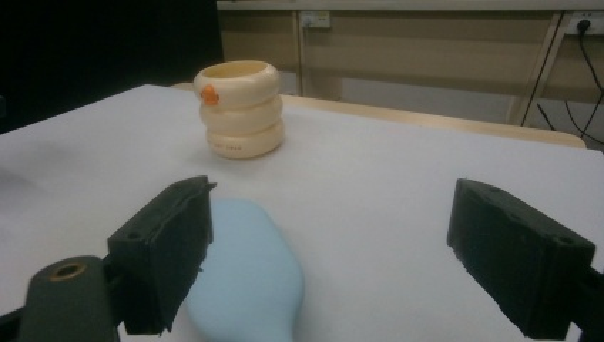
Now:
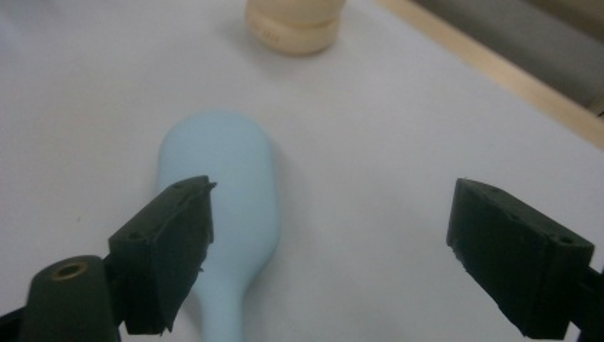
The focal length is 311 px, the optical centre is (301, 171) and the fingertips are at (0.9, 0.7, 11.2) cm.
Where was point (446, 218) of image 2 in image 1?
[445, 220]
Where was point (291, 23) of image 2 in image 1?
[246, 133]
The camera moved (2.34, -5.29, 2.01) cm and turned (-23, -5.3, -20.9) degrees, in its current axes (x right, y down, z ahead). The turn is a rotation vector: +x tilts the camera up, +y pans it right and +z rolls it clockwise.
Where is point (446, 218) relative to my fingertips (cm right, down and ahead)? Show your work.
Match in image 1: (445, 220)
Lens distortion: small
With the camera's turn undone = (445, 220) rotated by (23, 5.3, 20.9) degrees = (473, 151)
Disparity in y = 151 - 218 = -67 px
Pixels from centre = 151 - 171 = -20 px
Depth = (focal length * move down - pixels from centre * move ahead) / disparity = (311 * (-5.29) - (-20) * 2.01) / (-67) = (-1645.19 - (-40.2)) / (-67) = -1604.99 / (-67) = 24.0 cm
Right of the camera = (x - centre x) * depth / focal length = (446 - 301) * 24.0 / 311 = 11.2 cm
Down from the camera = (y - centre y) * depth / focal length = (218 - 171) * 24.0 / 311 = 3.6 cm
Offset = (right, down, depth) - fingertips = (11.2, 3.6, 24.0) - (0.9, 0.7, 11.2) = (10.3, 2.9, 12.8) cm
Between the fingers? no
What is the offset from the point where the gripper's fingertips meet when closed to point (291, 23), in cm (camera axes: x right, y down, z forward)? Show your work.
Match in image 1: (246, 133)
Lens distortion: small
With the camera's turn undone = (246, 133) rotated by (23, 5.3, 20.9) degrees = (313, -20)
Disparity in y = -20 - 23 = -43 px
Pixels from centre = -20 - 171 = -191 px
Depth = (focal length * move down - pixels from centre * move ahead) / disparity = (311 * (-5.29) - (-191) * 2.01) / (-43) = (-1645.19 - (-383.91)) / (-43) = -1261.28 / (-43) = 29.3 cm
Right of the camera = (x - centre x) * depth / focal length = (291 - 301) * 29.3 / 311 = -0.9 cm
Down from the camera = (y - centre y) * depth / focal length = (23 - 171) * 29.3 / 311 = -13.9 cm
Offset = (right, down, depth) - fingertips = (-0.9, -13.9, 29.3) - (0.9, 0.7, 11.2) = (-1.8, -14.6, 18.1) cm
Between the fingers? no
